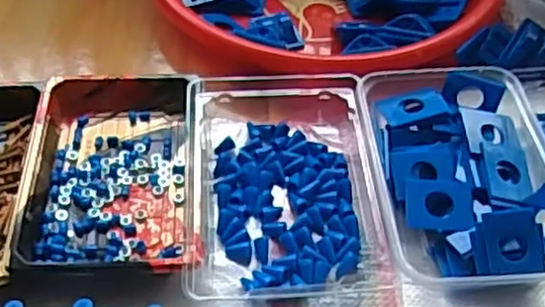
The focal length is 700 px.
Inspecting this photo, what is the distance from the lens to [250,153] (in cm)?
48.1

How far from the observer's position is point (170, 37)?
1.858 ft

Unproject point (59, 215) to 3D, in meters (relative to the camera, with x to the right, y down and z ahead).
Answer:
(-0.133, 0.038, 0.446)

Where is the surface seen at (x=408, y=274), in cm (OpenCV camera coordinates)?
(8.1, 7.2, 42.2)

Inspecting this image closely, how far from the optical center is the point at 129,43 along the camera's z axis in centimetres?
56.7

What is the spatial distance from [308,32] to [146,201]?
208 millimetres

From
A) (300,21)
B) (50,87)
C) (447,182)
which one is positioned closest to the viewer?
(447,182)

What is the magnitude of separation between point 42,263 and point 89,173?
2.85 inches

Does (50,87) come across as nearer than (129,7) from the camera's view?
Yes

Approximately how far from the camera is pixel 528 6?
1.827 feet

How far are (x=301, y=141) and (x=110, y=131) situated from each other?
5.30 inches

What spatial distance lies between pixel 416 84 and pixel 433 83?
0.47 inches

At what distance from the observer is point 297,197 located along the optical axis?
1.491ft

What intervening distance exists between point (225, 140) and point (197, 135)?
27mm

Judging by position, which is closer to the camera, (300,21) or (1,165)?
(1,165)

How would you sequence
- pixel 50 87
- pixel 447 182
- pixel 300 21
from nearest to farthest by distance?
pixel 447 182 < pixel 50 87 < pixel 300 21

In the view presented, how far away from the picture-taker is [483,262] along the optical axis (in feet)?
1.341

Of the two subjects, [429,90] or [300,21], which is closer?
[429,90]

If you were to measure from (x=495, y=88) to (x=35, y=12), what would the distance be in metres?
0.382

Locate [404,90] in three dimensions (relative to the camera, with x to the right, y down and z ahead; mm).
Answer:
(93, -45, 496)

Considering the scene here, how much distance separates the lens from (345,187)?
1.517 feet

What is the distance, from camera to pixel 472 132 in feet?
1.500

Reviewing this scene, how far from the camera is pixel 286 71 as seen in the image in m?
0.530
